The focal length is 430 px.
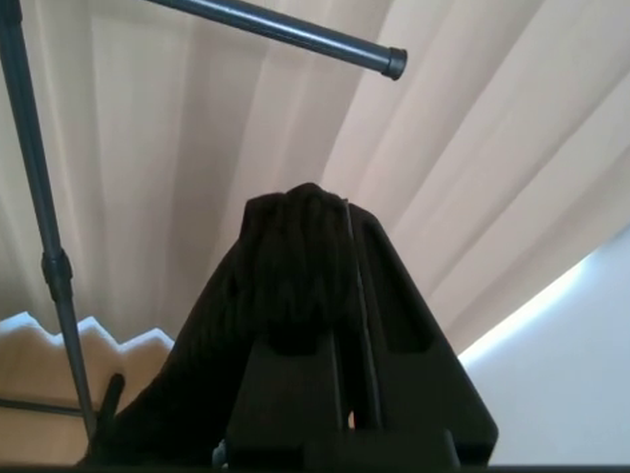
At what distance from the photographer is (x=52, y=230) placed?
0.493 m

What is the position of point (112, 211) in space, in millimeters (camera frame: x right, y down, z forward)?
(-409, -50, 863)

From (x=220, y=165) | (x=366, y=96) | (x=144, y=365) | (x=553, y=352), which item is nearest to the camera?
(x=366, y=96)

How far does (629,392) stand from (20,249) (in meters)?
1.287

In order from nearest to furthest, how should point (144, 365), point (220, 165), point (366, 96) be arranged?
point (366, 96) < point (220, 165) < point (144, 365)

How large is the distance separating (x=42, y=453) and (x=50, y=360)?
263 mm

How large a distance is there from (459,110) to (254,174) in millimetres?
372

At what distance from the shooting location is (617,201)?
2.713ft

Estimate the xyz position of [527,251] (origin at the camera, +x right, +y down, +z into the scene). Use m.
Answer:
(0.466, 0.033, 0.964)

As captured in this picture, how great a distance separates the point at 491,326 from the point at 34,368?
1296mm

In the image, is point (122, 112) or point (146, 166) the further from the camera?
point (146, 166)

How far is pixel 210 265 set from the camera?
40.28 inches

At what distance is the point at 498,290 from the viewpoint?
3.548 feet

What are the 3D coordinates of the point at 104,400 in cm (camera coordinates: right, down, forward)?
(-59.2, 46.1, 119.7)

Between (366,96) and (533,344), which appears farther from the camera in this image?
(533,344)

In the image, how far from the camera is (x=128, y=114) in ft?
2.331

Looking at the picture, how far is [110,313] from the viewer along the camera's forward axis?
117.9 cm

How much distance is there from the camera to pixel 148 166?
0.821 m

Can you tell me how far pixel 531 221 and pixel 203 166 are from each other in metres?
0.657

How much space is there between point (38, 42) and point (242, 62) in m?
0.317

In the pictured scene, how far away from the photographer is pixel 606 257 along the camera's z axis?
950 millimetres

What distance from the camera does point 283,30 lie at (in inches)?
12.42

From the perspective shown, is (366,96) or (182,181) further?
(182,181)
